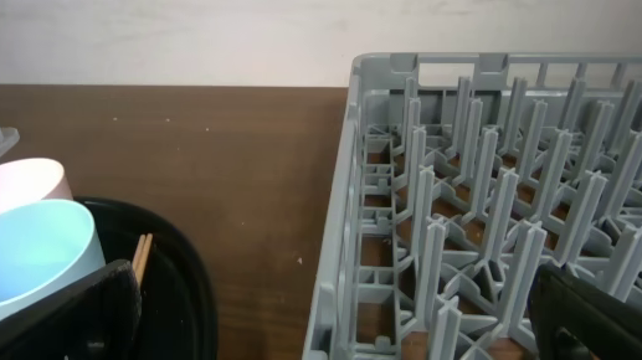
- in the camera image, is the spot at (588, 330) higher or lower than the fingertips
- The spot at (588, 330) is lower in the camera image.
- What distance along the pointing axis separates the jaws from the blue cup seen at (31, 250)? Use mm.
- Counting only the direction the gripper points, the blue cup seen at (31, 250) is ahead of the jaw tips by 128 millimetres.
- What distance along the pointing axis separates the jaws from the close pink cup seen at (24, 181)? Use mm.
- Counting only the direction the gripper points, the close pink cup seen at (24, 181) is ahead of the jaw tips by 188 millimetres.
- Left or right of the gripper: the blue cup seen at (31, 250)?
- To bring the tool in line with the blue cup seen at (31, 250), nudge it left.
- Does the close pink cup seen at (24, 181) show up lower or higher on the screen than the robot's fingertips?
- In the 2D image, the close pink cup seen at (24, 181) appears higher than the robot's fingertips.
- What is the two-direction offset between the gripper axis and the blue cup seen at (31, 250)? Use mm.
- In the gripper's frame, pointing the fingers straight at the blue cup seen at (31, 250) calls for a shift of 190 millimetres to the left and 101 millimetres down.
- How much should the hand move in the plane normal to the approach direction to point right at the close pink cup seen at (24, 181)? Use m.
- In the end effector's frame, pointing the fingers straight at the close pink cup seen at (24, 181) calls for a shift of 0.233 metres to the left and 0.087 metres down.
